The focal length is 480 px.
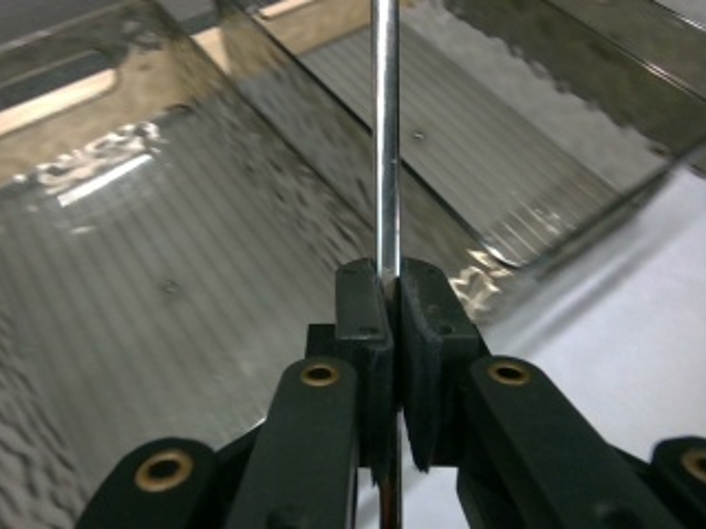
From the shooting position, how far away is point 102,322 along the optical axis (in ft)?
0.792

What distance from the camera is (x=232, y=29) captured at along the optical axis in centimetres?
28.9

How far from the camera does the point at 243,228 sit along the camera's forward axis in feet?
0.903

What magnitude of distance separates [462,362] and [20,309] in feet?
0.831

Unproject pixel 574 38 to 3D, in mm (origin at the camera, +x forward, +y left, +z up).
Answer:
(274, -127, 130)

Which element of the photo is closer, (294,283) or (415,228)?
(415,228)

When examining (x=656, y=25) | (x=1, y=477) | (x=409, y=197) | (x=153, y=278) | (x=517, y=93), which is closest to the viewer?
(x=1, y=477)

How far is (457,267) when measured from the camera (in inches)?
8.34

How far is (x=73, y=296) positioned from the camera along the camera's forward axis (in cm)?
24.9

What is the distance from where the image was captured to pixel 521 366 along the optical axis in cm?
7.3

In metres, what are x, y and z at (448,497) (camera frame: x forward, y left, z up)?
(0.208, -0.042, -0.102)

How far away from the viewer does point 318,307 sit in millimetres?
251

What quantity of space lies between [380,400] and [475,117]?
0.956 feet

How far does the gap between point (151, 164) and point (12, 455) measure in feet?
0.621

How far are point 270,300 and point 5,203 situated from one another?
175mm

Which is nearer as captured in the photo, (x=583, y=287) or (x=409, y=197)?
(x=409, y=197)

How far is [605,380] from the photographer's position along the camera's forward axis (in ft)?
0.784

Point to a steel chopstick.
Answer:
(387, 133)
